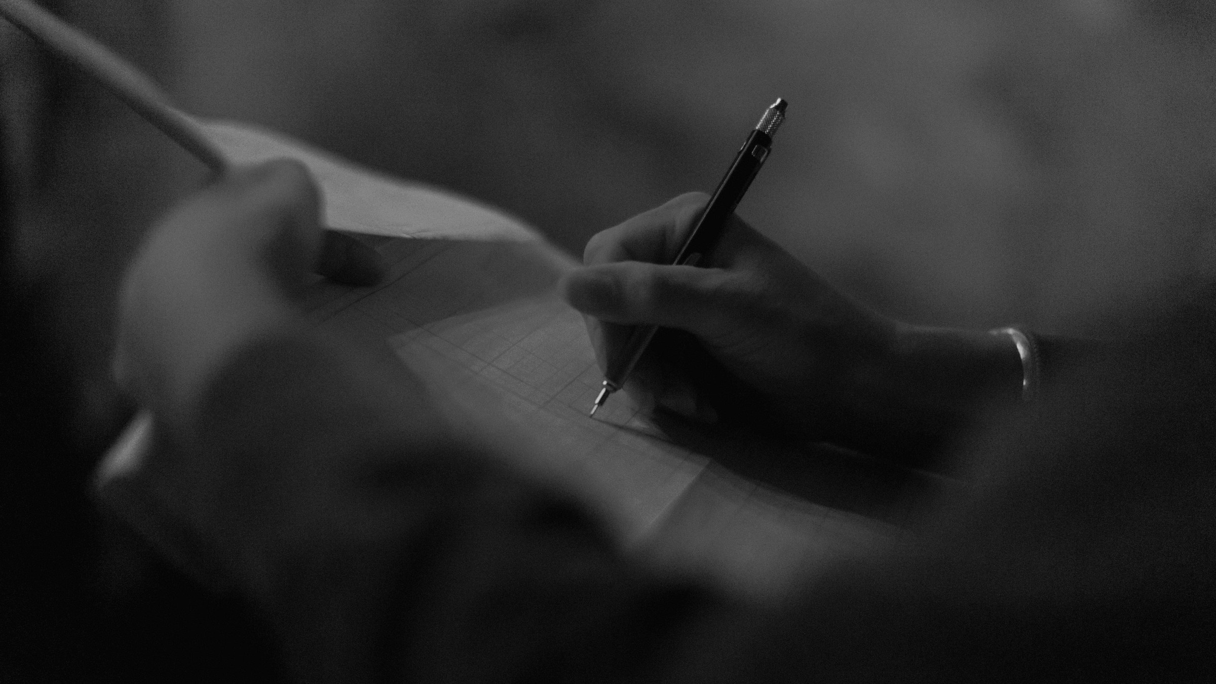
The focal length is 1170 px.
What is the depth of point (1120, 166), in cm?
43.8
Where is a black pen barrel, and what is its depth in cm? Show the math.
Position in the image: (726, 197)
Endpoints: (686, 263), (766, 133)
Apparent size = √((766 - 686)² + (263 - 133)²) = 153 px
Actual size ≈ 5.8 cm
Depth = focal length × actual size / apparent size = 1170 × 5.8 / 153 = 44.4 cm
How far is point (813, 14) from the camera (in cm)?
45.2
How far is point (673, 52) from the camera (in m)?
0.460
